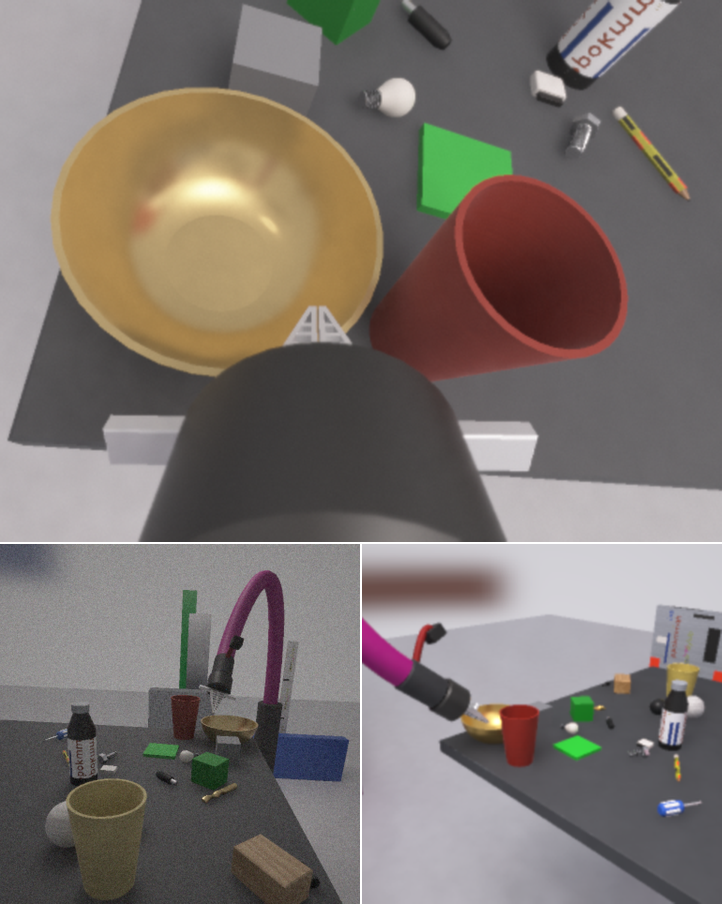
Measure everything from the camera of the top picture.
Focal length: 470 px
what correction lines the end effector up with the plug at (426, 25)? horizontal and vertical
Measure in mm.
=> Right: 88 millimeters, then up: 122 millimeters.
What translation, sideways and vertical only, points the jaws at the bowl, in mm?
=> Left: 56 millimeters, then up: 10 millimeters.
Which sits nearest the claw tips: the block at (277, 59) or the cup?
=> The cup.
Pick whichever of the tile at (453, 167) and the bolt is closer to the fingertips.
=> The tile.
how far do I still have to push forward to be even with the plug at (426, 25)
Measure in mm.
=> 256 millimeters.
